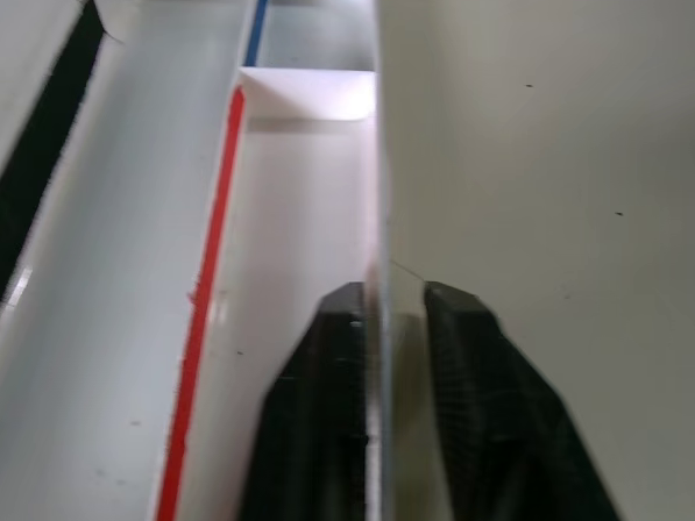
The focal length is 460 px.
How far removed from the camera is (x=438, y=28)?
160mm

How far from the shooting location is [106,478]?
88 mm

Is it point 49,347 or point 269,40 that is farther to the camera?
point 269,40

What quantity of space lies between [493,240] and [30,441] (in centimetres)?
11.2

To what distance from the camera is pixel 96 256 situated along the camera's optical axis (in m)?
0.110

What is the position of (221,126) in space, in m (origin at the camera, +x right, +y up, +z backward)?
(-0.035, 0.038, -0.129)

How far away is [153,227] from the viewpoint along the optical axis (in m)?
0.114

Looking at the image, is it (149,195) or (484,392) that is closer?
(484,392)

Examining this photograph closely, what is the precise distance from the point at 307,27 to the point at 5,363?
5.08 inches

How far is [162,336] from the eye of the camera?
0.336 ft

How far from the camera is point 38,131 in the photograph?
11.6 centimetres

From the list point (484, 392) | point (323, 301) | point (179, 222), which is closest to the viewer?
point (484, 392)

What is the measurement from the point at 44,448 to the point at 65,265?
4.1cm

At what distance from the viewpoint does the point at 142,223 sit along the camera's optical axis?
0.114 m

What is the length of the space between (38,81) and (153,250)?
0.196ft

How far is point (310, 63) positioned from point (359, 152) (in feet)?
0.126

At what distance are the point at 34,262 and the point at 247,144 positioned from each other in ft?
0.198

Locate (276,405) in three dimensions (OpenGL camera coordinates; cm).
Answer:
(-1.0, -2.1, -6.6)

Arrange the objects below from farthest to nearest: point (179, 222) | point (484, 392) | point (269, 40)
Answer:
point (269, 40), point (179, 222), point (484, 392)

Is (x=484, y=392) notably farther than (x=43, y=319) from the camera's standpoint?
No

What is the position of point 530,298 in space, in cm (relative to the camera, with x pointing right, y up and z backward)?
(4.4, -0.9, -11.0)

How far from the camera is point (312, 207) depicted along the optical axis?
0.395 ft

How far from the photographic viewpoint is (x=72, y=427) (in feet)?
0.303
